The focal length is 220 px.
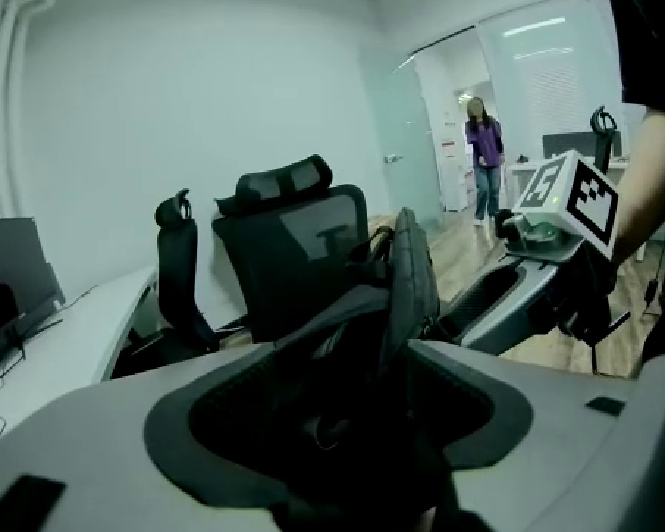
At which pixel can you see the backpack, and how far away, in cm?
(407,284), 21.4 cm

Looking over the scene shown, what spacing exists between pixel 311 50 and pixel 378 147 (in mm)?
1248

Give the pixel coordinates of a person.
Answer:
(479,157)

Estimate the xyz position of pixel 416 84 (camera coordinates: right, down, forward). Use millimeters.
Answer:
(1133, -2439, 2291)

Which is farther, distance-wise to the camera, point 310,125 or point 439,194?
point 439,194

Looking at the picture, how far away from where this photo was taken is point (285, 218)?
2.563 feet

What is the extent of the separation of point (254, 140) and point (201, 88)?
0.581 m

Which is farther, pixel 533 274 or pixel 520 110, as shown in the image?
pixel 520 110

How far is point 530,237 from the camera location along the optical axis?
15.5 centimetres

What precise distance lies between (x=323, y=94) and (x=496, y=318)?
2.346m

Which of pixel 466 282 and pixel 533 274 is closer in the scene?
pixel 533 274

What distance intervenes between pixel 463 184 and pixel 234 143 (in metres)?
3.459

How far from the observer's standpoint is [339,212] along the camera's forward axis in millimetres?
784

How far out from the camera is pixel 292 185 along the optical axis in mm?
799

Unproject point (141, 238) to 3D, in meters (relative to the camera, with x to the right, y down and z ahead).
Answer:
(-1.271, -0.142, 1.221)

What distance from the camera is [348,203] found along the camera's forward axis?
31.05 inches

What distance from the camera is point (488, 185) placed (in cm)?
217.7

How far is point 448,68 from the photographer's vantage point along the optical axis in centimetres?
223.6

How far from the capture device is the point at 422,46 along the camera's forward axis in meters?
1.845
